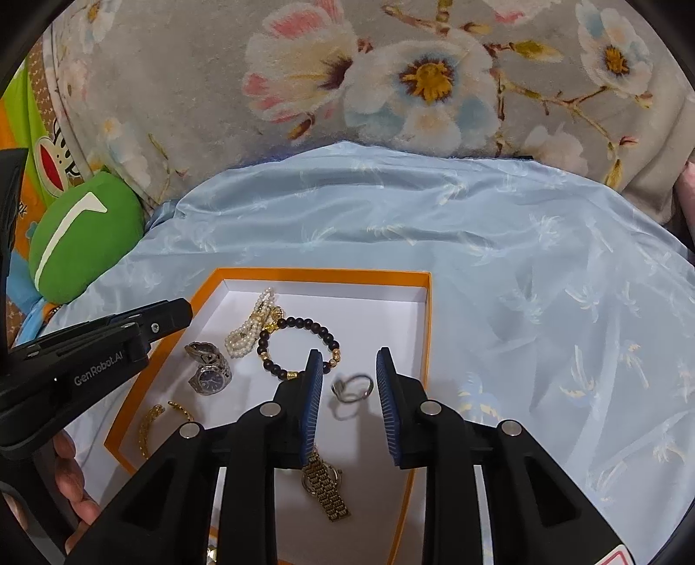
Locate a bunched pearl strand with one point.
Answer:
[250, 330]

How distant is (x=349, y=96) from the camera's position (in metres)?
0.296

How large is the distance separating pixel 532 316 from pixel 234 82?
1.515 ft

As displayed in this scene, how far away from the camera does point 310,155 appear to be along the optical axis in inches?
12.63

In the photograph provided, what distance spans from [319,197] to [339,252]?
0.083 m

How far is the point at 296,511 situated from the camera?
0.113m

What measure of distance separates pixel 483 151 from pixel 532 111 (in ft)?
0.354

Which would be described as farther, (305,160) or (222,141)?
(222,141)

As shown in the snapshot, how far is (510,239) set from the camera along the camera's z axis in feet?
0.776

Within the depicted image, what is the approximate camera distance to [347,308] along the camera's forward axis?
225 mm

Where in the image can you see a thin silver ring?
(353, 387)

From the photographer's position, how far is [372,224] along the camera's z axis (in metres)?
0.286

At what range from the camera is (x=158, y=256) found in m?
0.353

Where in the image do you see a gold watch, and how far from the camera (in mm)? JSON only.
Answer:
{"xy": [326, 487], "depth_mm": 119}

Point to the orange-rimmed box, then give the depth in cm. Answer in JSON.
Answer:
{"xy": [428, 330], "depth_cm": 16.0}

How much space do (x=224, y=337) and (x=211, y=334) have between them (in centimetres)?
1.6

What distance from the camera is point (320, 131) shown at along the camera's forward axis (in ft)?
1.140

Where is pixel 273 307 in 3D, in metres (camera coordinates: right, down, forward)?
(-0.066, 0.013, 0.229)

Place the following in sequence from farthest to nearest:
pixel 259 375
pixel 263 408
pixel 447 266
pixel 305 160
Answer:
pixel 305 160 → pixel 447 266 → pixel 259 375 → pixel 263 408

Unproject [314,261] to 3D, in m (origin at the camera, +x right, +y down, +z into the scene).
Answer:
(-0.037, -0.033, 0.284)

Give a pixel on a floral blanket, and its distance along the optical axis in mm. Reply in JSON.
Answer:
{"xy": [391, 78], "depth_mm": 264}

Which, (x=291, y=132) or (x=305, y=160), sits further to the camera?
(x=291, y=132)

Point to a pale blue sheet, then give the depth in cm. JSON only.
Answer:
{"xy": [500, 244], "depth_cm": 23.9}
